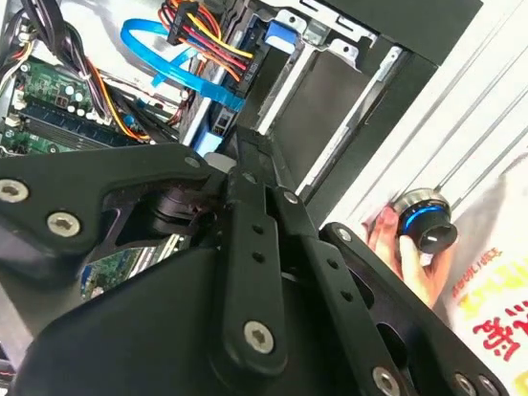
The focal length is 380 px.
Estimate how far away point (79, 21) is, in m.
0.343
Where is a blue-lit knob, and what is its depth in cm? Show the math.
Position in the image: (424, 222)
Edges: (414, 189), (433, 254)
Size in pixels = sqrt((433 - 414)^2 + (254 - 189)^2) = 68 px
True size: about 7.9 cm
Distance = focal length * true size / size in pixels = 380 * 7.9 / 68 = 44.1 cm
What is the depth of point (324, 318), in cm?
7.8
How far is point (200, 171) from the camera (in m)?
0.116
